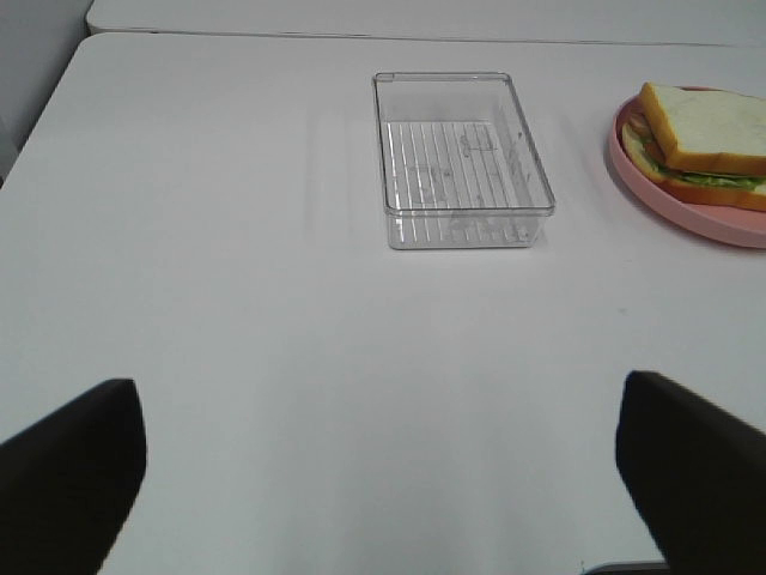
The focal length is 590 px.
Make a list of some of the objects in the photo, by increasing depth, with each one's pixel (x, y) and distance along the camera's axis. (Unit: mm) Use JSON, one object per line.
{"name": "pink plate", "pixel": [729, 225], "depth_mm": 482}
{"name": "sandwich", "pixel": [697, 146], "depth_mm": 498}

